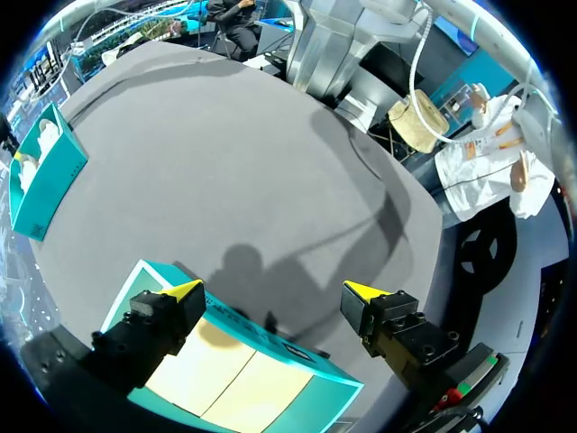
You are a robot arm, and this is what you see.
(1) Find the depth of the point at column 427, row 110.
Solution: 120.4 centimetres
(2) Looking at this photo, is the point at column 287, row 198 farther from the camera than the point at column 241, row 261?
Solution: yes
(3) Say the depth of the point at column 337, row 101.
Solution: 92.3 centimetres
(4) What is the distance between the camera and the point at column 215, row 275?
Solution: 32.5 centimetres
(5) please estimate depth for the point at column 138, row 230
Solution: 30.6 centimetres
(6) How far does the camera sit from the point at column 276, row 323?
Solution: 32.4 centimetres
